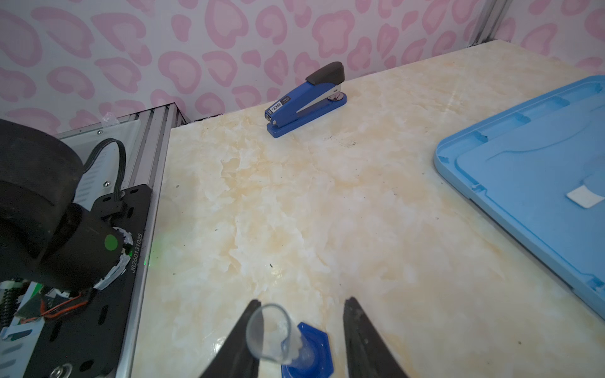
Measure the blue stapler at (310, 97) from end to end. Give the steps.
True span ≈ 14.4 cm
Edge pixels: (267, 120), (344, 80)
Span in pixels = √((344 − 267)² + (120 − 80)²) = 87 px
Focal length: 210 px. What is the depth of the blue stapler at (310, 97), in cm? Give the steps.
Depth = focal length × true span ÷ span in pixels = 210 × 14.4 ÷ 87 = 34.8 cm
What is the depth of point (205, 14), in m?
0.360
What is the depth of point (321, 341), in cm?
16.9
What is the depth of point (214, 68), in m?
0.417
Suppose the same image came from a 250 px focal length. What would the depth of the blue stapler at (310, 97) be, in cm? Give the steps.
Depth = focal length × true span ÷ span in pixels = 250 × 14.4 ÷ 87 = 41.4 cm
